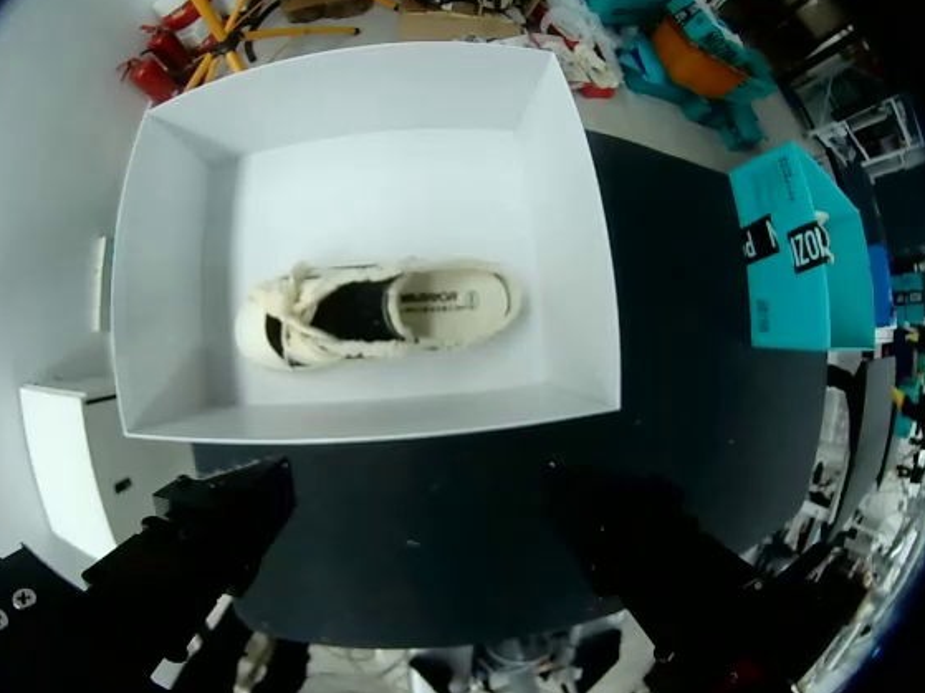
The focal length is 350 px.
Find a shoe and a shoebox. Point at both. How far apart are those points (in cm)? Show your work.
Shoe: pixel (313, 316), depth ≈ 28.4 cm
Shoebox: pixel (427, 151), depth ≈ 33.9 cm
Gap across the image ≈ 20.9 cm
Depth gap = 33.9 - 28.4 = 5.5 cm
Total distance = √(gap across the image² + depth gap²) = √(20.9² + 5.5²) = 21.6 cm
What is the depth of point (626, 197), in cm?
34.5
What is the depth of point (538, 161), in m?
0.293
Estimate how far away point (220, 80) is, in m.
0.200
